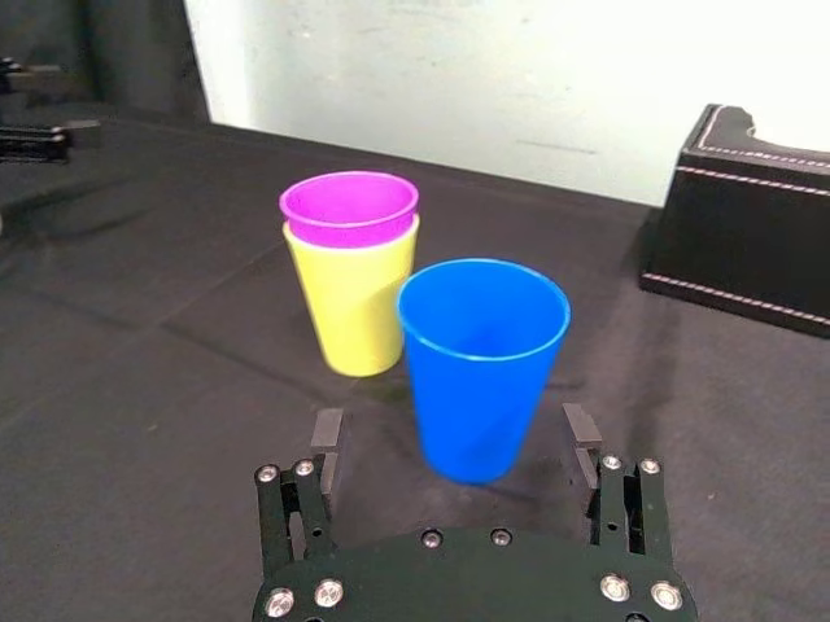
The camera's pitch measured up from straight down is 54 deg.
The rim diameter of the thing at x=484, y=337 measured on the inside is 6.0cm.
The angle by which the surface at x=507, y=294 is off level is 83 deg.
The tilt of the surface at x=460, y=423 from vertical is 10 deg.
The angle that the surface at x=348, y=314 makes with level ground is 82 deg.
